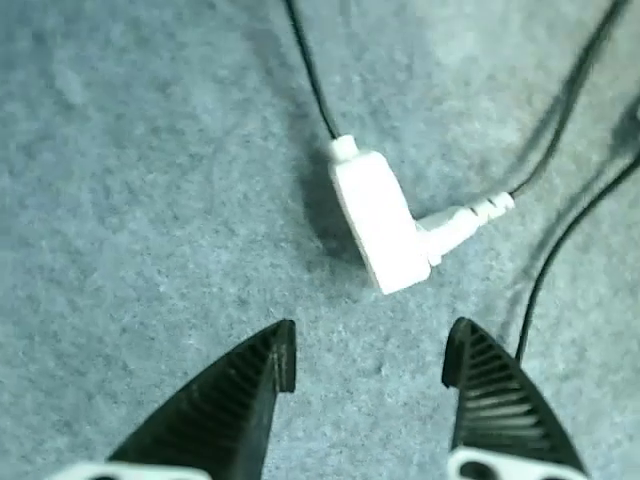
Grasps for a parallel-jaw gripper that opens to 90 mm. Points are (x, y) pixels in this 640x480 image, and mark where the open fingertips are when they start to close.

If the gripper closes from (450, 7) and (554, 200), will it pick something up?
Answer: No

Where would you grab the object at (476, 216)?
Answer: [[377, 298], [428, 172]]

